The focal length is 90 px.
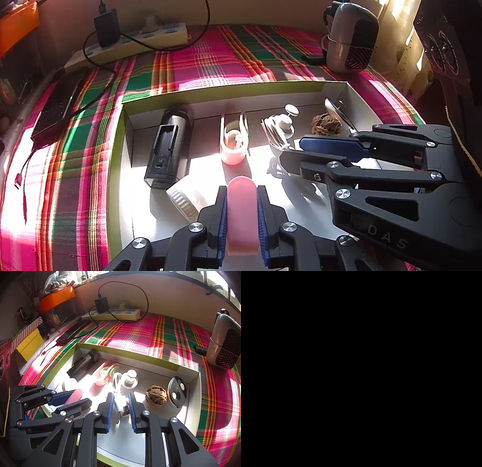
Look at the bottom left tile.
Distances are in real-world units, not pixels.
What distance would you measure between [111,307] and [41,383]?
0.446 meters

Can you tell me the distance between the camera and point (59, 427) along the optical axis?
5.5 cm

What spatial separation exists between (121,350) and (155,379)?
7.3cm

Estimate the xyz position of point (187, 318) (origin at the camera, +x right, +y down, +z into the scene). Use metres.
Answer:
(0.292, -0.234, 0.268)

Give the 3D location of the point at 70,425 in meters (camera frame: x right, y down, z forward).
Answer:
(-0.041, 0.045, 0.060)

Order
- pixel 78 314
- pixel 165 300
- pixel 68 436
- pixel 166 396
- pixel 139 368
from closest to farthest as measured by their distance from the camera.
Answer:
pixel 68 436, pixel 166 396, pixel 139 368, pixel 165 300, pixel 78 314

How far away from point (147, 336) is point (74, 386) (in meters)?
0.207

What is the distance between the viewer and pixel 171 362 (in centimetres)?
11.8

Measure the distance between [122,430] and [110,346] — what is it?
0.174 m

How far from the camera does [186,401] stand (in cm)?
11.2

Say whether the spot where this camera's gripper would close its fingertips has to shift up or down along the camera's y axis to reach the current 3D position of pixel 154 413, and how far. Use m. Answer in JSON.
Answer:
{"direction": "down", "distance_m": 0.021}

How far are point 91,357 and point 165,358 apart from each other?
0.478 ft

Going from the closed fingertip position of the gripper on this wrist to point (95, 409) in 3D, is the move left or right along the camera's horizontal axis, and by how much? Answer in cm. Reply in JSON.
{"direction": "left", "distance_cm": 3.8}

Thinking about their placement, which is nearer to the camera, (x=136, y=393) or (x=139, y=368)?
(x=136, y=393)

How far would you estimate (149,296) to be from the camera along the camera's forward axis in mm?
276

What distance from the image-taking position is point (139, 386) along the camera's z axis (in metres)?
0.141

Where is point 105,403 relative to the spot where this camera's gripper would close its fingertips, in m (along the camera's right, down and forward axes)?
(-0.016, -0.003, -0.035)

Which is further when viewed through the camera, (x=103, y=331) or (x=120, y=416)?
(x=103, y=331)

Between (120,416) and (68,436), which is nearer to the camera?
(68,436)

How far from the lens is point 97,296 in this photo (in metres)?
0.352

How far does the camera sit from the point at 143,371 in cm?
15.4

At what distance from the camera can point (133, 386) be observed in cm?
13.3

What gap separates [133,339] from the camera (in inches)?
8.56

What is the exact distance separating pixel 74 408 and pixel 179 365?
15.5 centimetres

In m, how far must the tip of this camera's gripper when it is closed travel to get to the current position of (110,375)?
0.041

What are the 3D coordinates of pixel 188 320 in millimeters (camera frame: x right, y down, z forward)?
(302, -226, 274)

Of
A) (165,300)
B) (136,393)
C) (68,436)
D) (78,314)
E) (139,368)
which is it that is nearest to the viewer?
(68,436)
